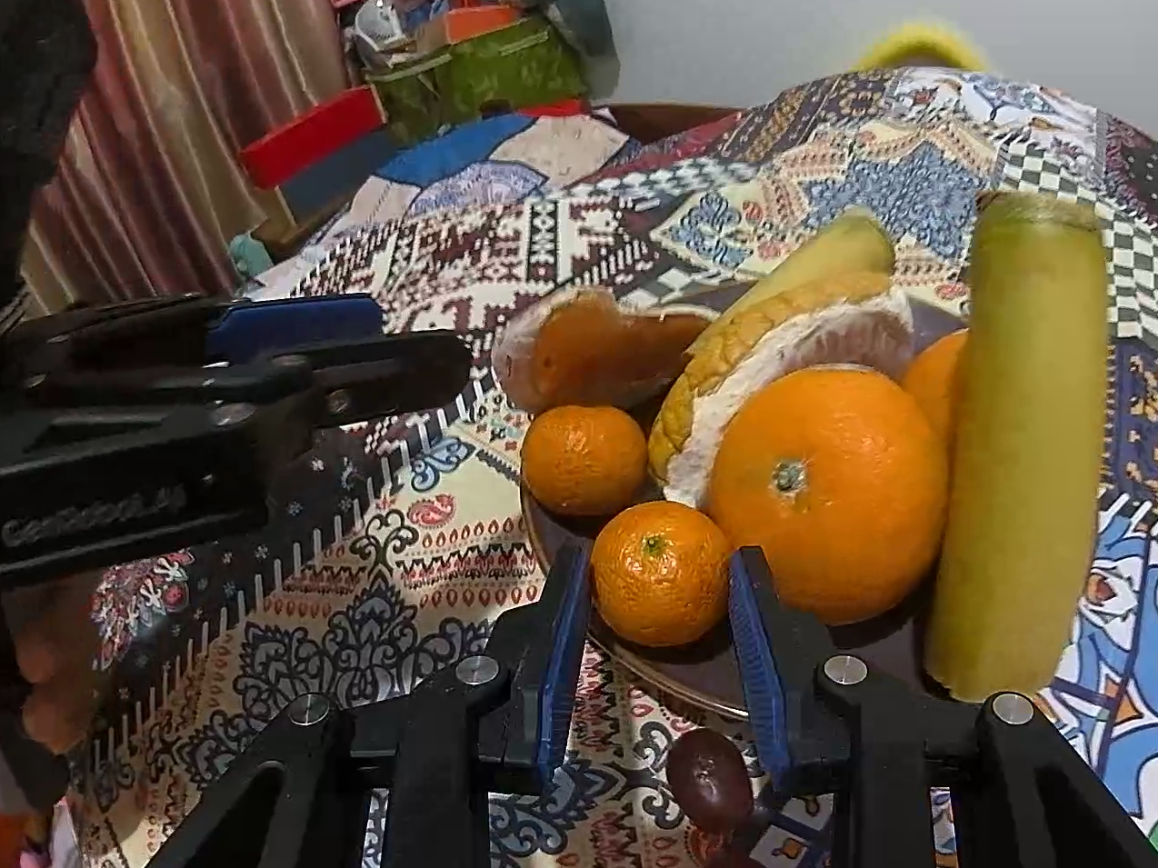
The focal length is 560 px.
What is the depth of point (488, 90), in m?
1.225
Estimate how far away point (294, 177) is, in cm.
79.9
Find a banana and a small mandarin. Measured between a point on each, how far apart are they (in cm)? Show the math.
Banana: at (1015, 444), depth ≈ 9.5 cm
Small mandarin: at (661, 572), depth ≈ 11.5 cm
Gap across the image ≈ 7.5 cm
Depth gap = 11.5 − 9.5 = 2.0 cm
Distance = √(gap across the image² + depth gap²) = √(7.5² + 2.0²) = 7.8 cm
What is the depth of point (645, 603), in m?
0.114
